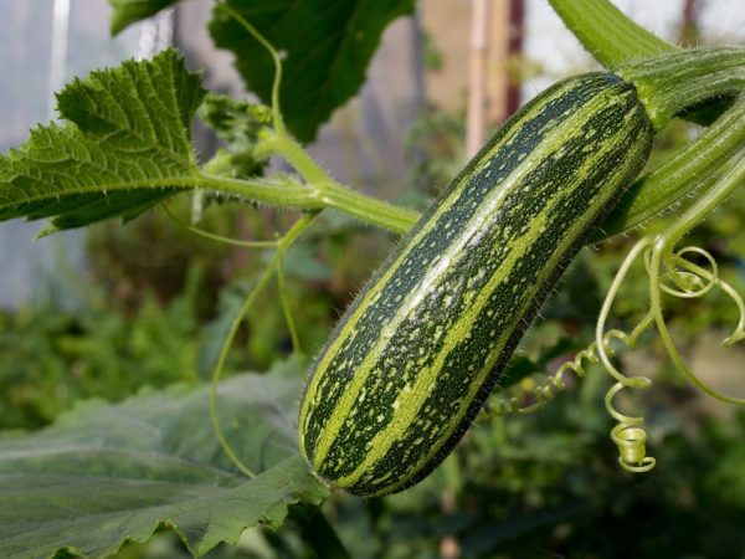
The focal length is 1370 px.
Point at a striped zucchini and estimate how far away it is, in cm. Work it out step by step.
Pixel: (467, 288)
Edges: (325, 482), (620, 80)
Span in the image = √((620 - 325)² + (482 - 80)²) = 499 px
Physical span ≈ 18.0 cm
Distance = focal length × physical span / span in the image = 1370 × 18.0 / 499 = 49.4 cm
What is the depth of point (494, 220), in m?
0.49
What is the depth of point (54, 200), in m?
0.53
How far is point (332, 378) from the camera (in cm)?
50.9
